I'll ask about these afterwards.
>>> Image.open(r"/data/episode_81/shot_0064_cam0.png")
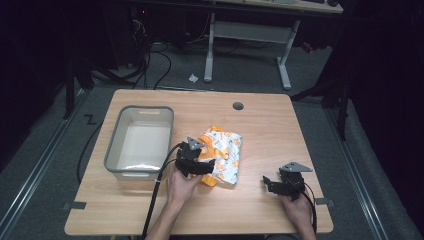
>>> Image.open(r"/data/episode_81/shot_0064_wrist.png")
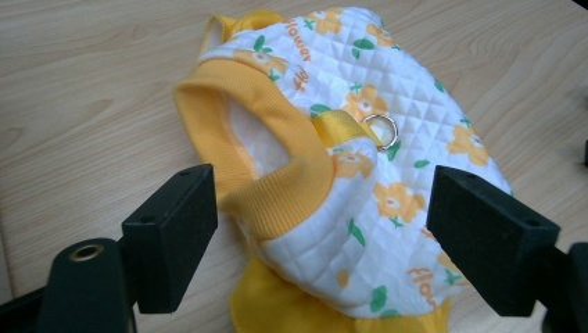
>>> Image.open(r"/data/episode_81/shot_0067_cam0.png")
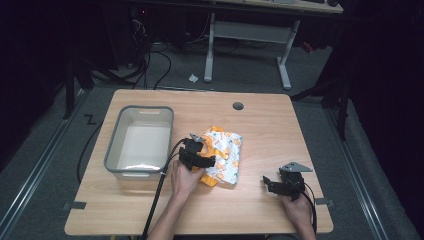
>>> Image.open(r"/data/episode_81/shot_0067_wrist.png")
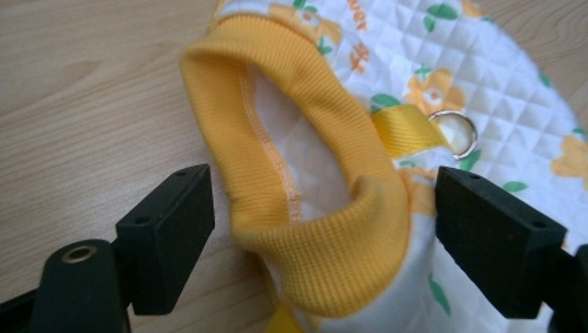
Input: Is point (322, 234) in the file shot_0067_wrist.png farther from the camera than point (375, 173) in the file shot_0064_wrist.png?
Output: No
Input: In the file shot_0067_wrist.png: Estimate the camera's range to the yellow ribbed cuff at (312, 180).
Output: 11.4 cm
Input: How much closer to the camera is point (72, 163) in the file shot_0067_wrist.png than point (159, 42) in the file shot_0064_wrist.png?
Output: 10.0 cm
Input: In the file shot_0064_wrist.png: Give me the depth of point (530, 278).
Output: 6.5 cm
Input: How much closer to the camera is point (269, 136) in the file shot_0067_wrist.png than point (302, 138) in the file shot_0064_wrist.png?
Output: 3.3 cm
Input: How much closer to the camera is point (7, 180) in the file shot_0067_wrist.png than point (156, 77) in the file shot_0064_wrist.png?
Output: 8.9 cm
